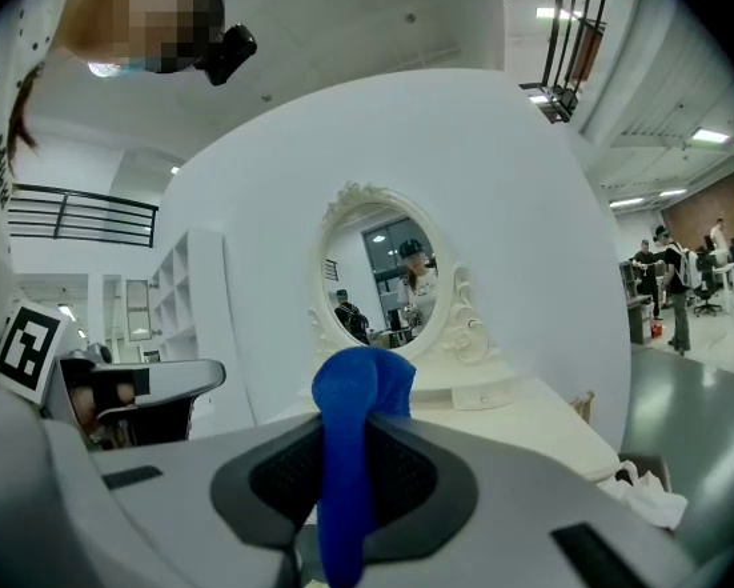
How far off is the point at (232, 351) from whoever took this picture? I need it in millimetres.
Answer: 1021 mm
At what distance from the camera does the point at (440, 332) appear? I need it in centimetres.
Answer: 61.2 cm
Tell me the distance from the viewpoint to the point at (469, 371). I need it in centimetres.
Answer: 54.3 cm
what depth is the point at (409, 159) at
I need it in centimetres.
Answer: 69.0 cm
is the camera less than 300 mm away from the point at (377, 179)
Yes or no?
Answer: no
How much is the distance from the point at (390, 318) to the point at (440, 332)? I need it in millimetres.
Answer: 180 mm
